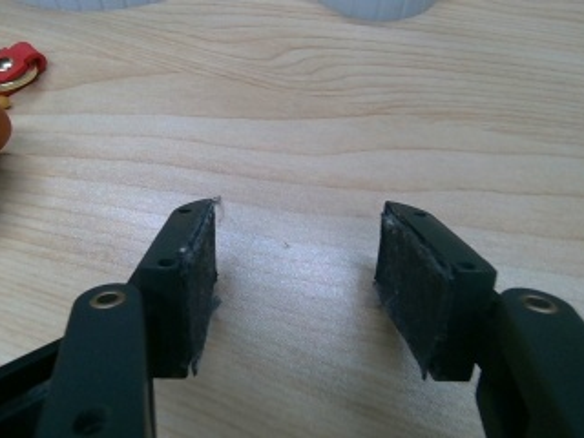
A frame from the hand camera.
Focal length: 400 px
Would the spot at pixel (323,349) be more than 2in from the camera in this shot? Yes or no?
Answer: Yes.
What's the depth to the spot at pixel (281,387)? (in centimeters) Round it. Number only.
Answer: 10
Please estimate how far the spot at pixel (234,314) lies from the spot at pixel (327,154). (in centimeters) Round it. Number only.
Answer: 6
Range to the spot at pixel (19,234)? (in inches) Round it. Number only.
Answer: 4
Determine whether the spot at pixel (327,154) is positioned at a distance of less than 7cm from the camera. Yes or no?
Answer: No.
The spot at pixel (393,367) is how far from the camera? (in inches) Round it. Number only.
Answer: 4
